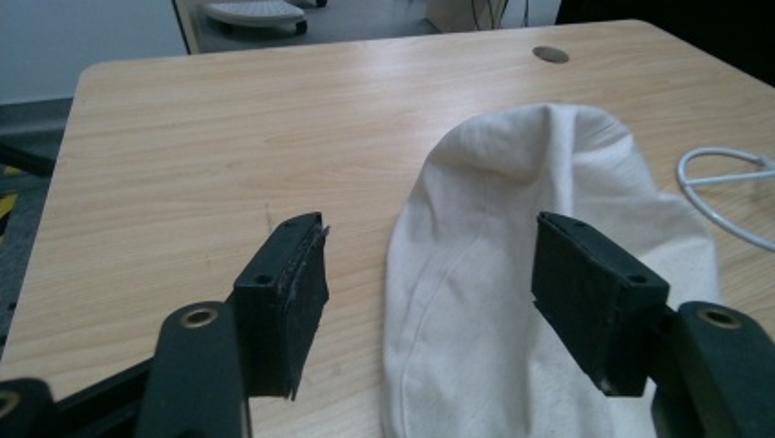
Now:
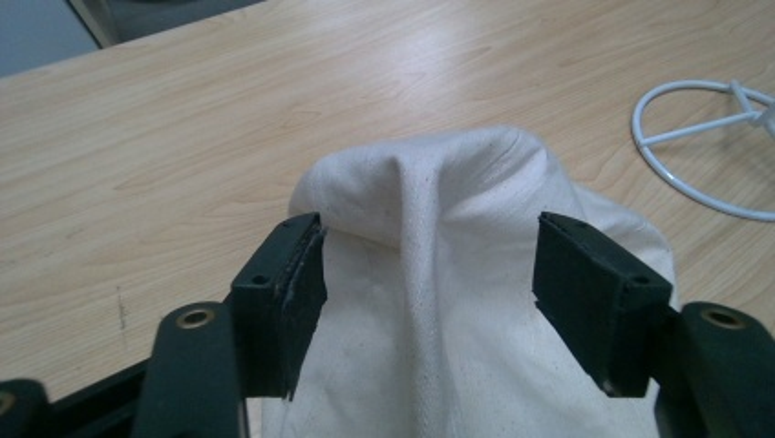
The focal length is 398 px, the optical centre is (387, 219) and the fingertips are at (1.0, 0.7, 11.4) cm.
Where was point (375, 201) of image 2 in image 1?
[521, 138]
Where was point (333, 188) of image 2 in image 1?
[488, 129]
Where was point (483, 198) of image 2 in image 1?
[589, 153]
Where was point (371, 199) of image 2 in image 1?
[519, 137]
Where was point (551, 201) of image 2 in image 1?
[634, 168]
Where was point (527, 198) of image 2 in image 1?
[619, 160]
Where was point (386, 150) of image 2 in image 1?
[537, 104]
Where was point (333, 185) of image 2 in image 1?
[489, 127]
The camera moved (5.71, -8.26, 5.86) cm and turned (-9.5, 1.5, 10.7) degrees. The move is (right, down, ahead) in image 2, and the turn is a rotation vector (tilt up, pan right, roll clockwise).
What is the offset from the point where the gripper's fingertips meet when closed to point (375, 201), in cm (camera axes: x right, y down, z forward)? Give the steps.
In image 1: (521, 138)
Lens distortion: small
With the camera's turn undone = (521, 138) rotated by (9.5, -1.5, -10.7) degrees = (492, 43)
Shift in y = 43 - 201 = -158 px
Pixels from centre = 43 - 219 = -176 px
Depth = (focal length * move down - pixels from centre * move ahead) / shift = (398 * (-8.26) - (-176) * 5.86) / (-158) = (-3287.48 - (-1031.36)) / (-158) = -2256.12 / (-158) = 14.3 cm
Right of the camera = (x - centre x) * depth / focal length = (375 - 387) * 14.3 / 398 = -0.4 cm
Down from the camera = (y - centre y) * depth / focal length = (201 - 219) * 14.3 / 398 = -0.6 cm
From the fingertips = (right, down, depth) - fingertips = (-0.4, -0.6, 14.3) - (1.0, 0.7, 11.4) = (-1.4, -1.3, 2.9) cm
Would closing now pinch that exact spot? no
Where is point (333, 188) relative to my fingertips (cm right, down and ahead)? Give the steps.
In image 1: (488, 129)
Lens distortion: small
With the camera's turn undone = (488, 129) rotated by (9.5, -1.5, -10.7) degrees = (457, 40)
Shift in y = 40 - 188 = -148 px
Pixels from centre = 40 - 219 = -179 px
Depth = (focal length * move down - pixels from centre * move ahead) / shift = (398 * (-8.26) - (-179) * 5.86) / (-148) = (-3287.48 - (-1048.94)) / (-148) = -2238.54 / (-148) = 15.1 cm
Right of the camera = (x - centre x) * depth / focal length = (333 - 387) * 15.1 / 398 = -2.0 cm
Down from the camera = (y - centre y) * depth / focal length = (188 - 219) * 15.1 / 398 = -1.2 cm
From the fingertips = (right, down, depth) - fingertips = (-2.0, -1.2, 15.1) - (1.0, 0.7, 11.4) = (-3.0, -1.9, 3.7) cm
Would closing now pinch that exact spot? no
